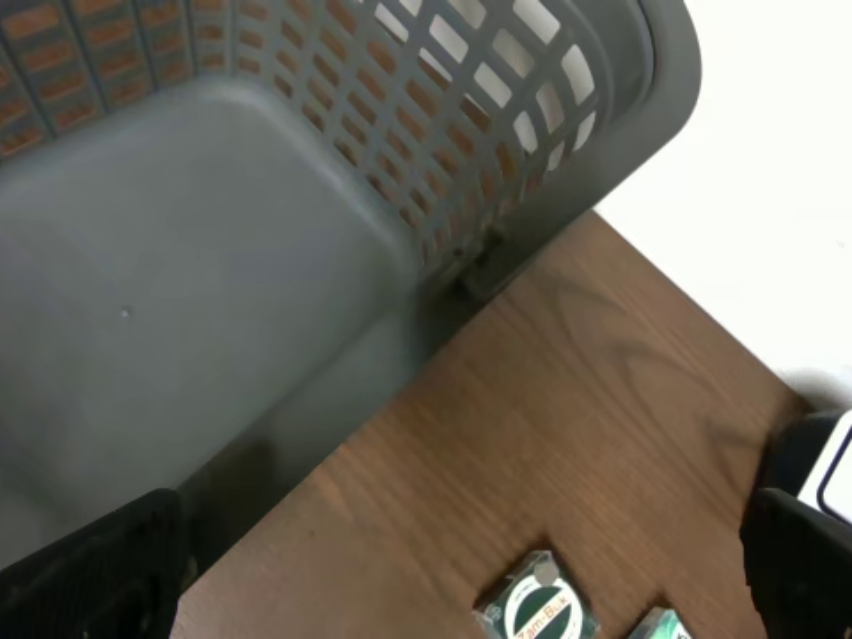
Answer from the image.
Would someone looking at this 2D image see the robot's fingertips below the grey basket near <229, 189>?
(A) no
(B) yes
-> (B) yes
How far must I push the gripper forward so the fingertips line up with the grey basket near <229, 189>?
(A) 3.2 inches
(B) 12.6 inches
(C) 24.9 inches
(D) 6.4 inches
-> (B) 12.6 inches
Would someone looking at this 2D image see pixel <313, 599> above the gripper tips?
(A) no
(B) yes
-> (A) no
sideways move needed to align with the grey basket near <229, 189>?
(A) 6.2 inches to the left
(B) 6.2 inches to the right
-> (A) 6.2 inches to the left
